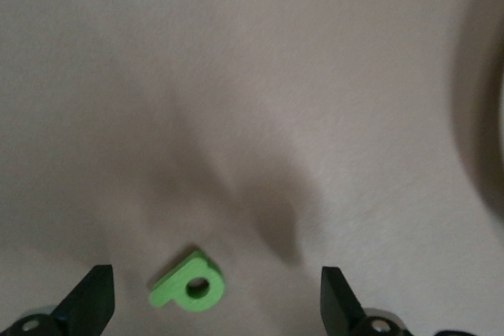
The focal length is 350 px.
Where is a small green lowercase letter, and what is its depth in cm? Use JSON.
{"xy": [186, 280], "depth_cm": 15.8}
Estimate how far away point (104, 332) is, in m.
0.17
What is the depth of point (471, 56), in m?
0.15
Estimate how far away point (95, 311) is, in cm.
13.3
